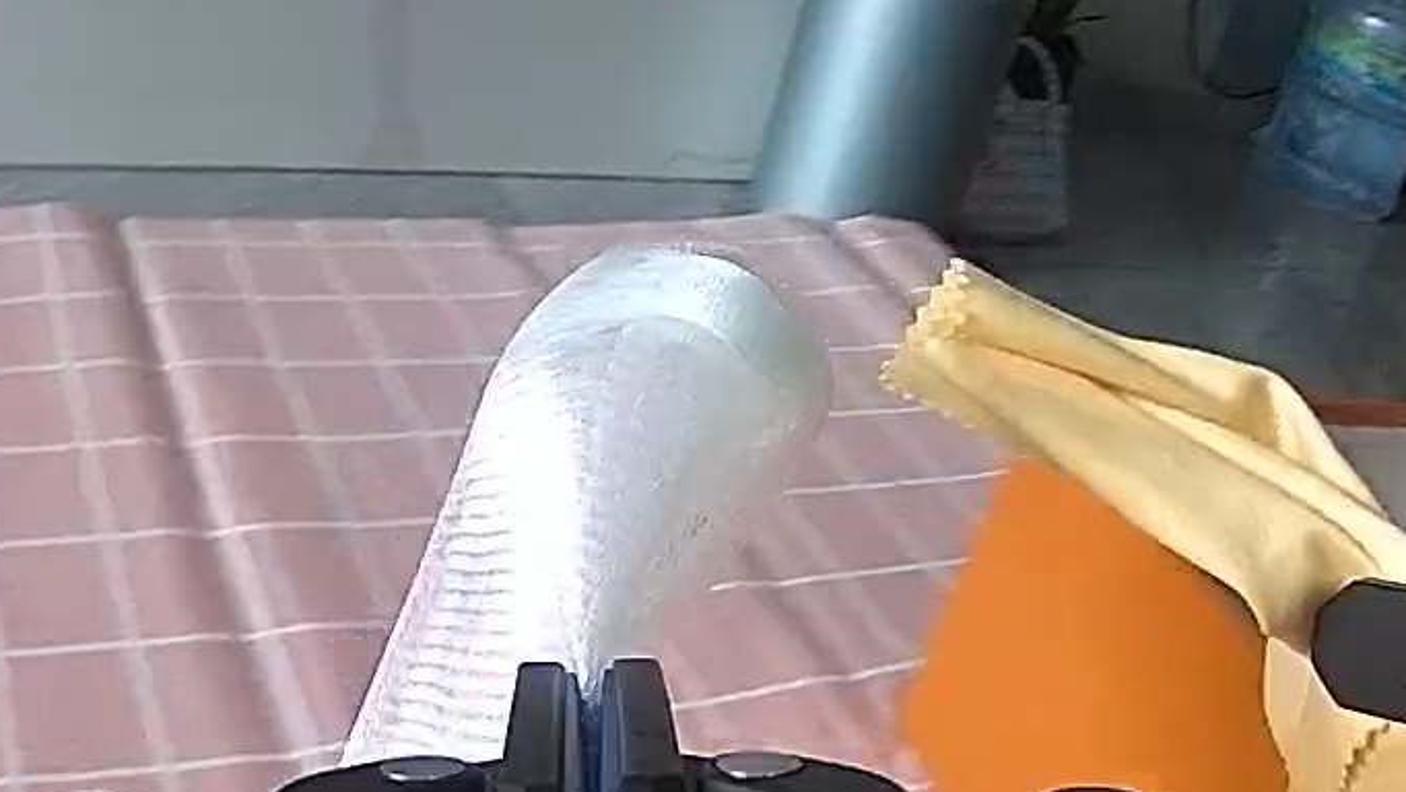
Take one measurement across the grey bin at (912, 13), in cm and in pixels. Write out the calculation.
Actual size: about 23.2 cm
Opposite edges: (793, 42), (999, 85)
Size in the image = sqrt((999 - 793)^2 + (85 - 42)^2) = 210 px
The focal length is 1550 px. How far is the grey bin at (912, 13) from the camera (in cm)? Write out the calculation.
Distance from the camera = focal length * actual size / size in the image = 1550 * 23.2 / 210 = 171.2 cm
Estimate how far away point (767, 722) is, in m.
0.43
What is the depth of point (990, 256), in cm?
183.8
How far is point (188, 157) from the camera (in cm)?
156.6
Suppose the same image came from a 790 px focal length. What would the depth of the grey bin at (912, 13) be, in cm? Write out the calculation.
Distance from the camera = focal length * actual size / size in the image = 790 * 23.2 / 210 = 87.3 cm
